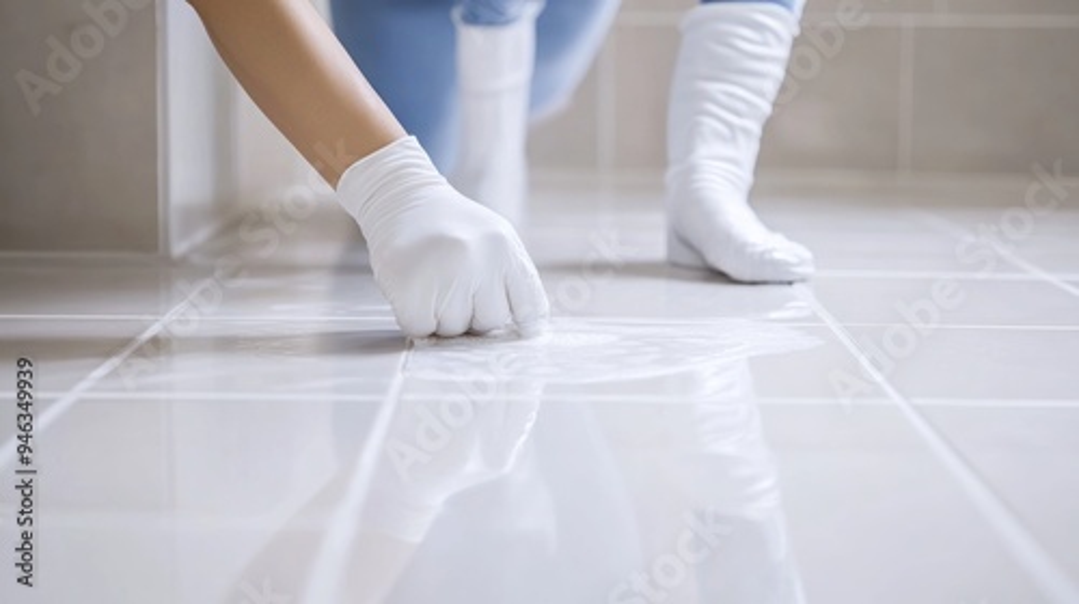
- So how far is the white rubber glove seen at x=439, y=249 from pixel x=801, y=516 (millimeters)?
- A straight line from the white rubber glove seen at x=439, y=249 to pixel x=801, y=516 would be 341mm long.
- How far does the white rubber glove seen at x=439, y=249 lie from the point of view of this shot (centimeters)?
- Looking through the camera, the white rubber glove seen at x=439, y=249 is about 150.2cm away.
